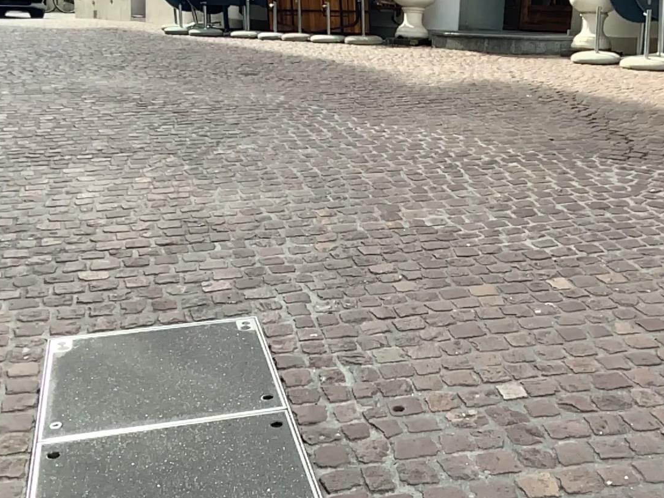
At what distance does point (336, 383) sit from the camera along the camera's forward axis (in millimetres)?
2782

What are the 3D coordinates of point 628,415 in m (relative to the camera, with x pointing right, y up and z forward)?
(0.80, -0.45, 2.58)

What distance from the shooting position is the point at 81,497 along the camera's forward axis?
228cm

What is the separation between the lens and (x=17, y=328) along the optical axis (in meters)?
3.17

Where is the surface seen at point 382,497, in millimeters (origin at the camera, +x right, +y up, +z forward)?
(117, -572, 2239)

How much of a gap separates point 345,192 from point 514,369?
1.99 metres

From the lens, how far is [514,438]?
2474 millimetres

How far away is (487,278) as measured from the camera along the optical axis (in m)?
3.55

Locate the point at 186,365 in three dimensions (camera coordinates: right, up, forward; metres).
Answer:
(-0.43, -0.35, 2.92)

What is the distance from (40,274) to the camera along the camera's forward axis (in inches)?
144

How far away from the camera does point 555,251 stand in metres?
3.83

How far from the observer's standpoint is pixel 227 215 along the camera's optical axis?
4.34m

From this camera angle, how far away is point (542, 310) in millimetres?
3260
